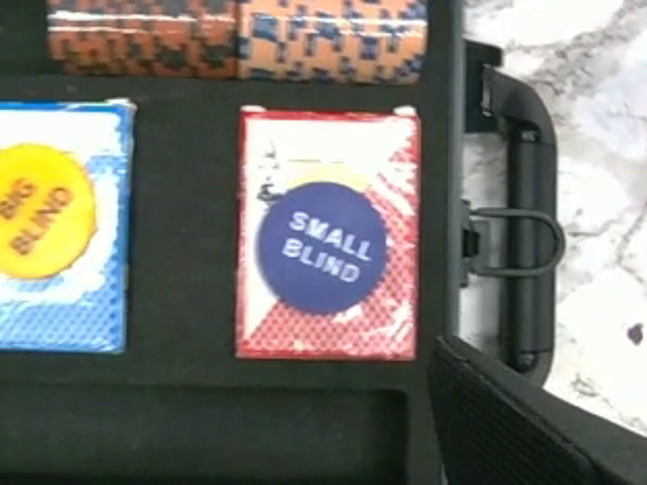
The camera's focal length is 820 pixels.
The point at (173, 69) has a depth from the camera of 29.8cm.
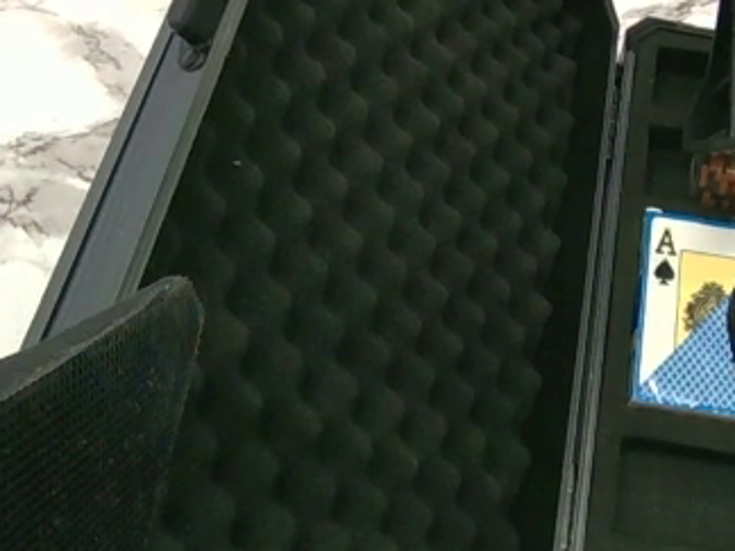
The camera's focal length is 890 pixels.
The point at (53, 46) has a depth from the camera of 51.8cm.
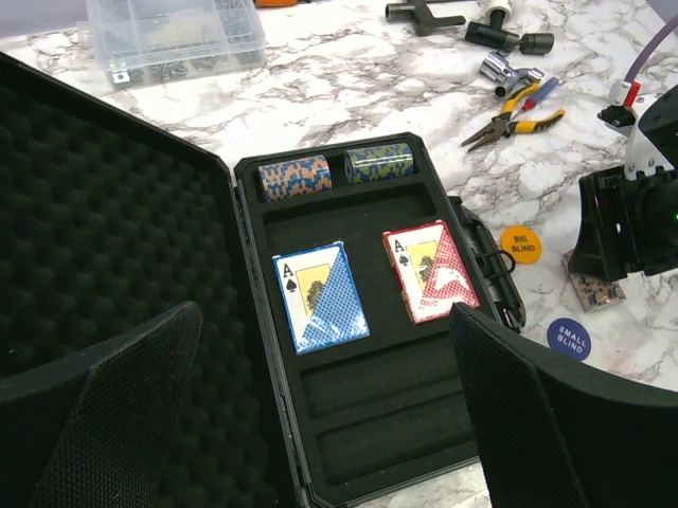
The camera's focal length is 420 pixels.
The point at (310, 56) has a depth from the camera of 57.2cm.
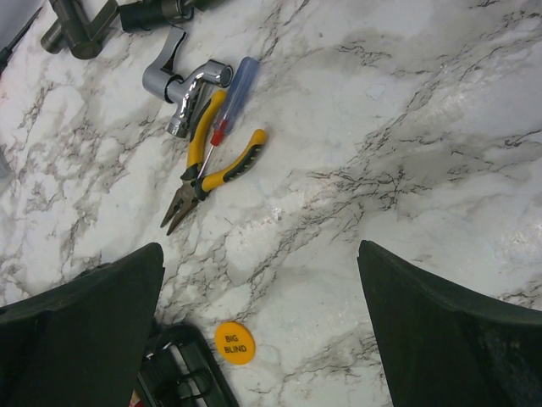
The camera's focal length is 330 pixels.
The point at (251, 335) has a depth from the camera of 34.6cm.
